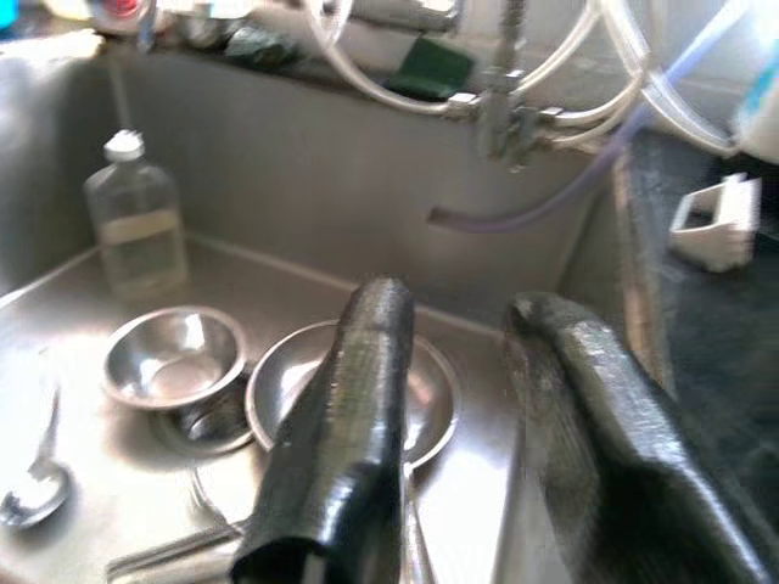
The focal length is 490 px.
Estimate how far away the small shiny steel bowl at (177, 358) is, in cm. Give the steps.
Real size ≈ 11.8 cm
Edges: (106, 358), (245, 358)
Size in pixels = 245 − 106 = 139 px
Depth = focal length × real size ÷ size in pixels = 490 × 11.8 ÷ 139 = 41.6 cm
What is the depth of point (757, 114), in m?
0.31
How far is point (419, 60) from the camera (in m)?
0.45
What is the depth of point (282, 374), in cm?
45.4
